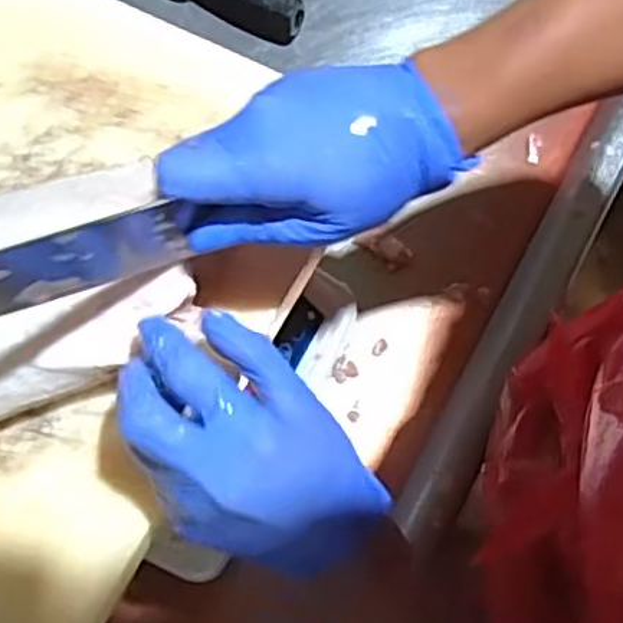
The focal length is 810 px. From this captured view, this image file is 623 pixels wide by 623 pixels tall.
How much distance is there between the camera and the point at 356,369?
631 millimetres

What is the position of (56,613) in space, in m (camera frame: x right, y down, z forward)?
(-0.126, 0.151, 0.417)

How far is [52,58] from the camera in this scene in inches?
20.75

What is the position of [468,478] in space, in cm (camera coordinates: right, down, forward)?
(11.3, 12.0, 57.5)

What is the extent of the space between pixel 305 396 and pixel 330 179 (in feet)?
0.351

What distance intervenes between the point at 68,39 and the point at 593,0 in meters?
0.329

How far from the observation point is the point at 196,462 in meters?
0.345

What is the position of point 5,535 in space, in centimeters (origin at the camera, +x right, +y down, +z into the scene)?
(-15.6, 11.5, 43.2)

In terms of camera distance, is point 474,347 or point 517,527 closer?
point 517,527

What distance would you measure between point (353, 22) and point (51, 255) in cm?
50.9

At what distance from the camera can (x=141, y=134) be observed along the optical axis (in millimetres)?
504

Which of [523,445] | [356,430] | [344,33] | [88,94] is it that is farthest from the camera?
[344,33]

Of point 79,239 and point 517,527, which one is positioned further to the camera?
point 517,527

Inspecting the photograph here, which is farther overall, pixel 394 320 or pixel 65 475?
pixel 394 320

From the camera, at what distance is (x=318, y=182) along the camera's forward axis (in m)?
0.356

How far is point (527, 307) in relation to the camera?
2.057 ft

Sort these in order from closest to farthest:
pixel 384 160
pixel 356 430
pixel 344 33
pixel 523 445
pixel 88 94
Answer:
pixel 384 160, pixel 523 445, pixel 88 94, pixel 356 430, pixel 344 33

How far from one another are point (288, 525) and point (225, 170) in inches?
6.15

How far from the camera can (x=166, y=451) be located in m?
0.346

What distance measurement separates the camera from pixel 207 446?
34.3cm

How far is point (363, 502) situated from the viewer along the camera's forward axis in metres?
0.380

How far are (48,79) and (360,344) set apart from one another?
11.32 inches

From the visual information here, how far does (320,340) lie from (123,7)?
0.253 meters
